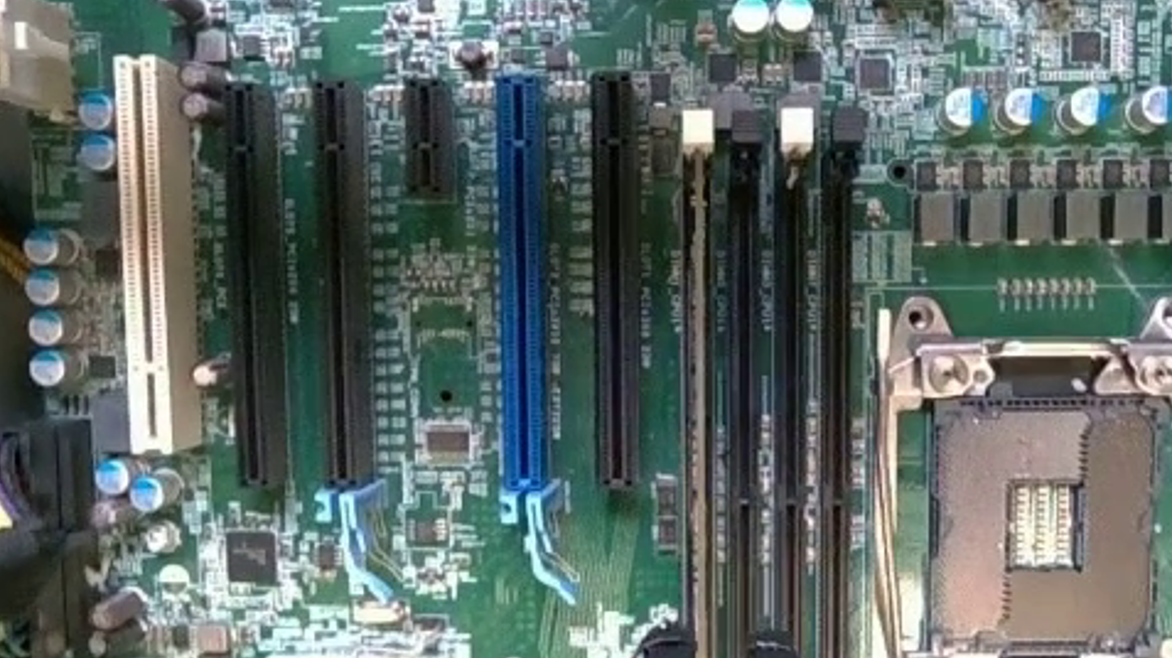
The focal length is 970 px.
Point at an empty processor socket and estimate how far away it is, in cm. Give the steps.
Position in the image: (1047, 524)
Edge pixels: (1040, 649), (1045, 402)
Size in the image = √((1045 − 1040)² + (649 − 402)²) = 247 px
Physical size ≈ 5.6 cm
Depth = focal length × physical size ÷ size in the image = 970 × 5.6 ÷ 247 = 22.0 cm
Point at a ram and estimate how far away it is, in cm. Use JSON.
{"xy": [699, 430], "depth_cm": 21.8}
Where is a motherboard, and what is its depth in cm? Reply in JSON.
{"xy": [443, 352], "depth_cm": 22.1}
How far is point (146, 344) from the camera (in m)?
0.209
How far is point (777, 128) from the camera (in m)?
0.205
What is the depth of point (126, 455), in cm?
22.3
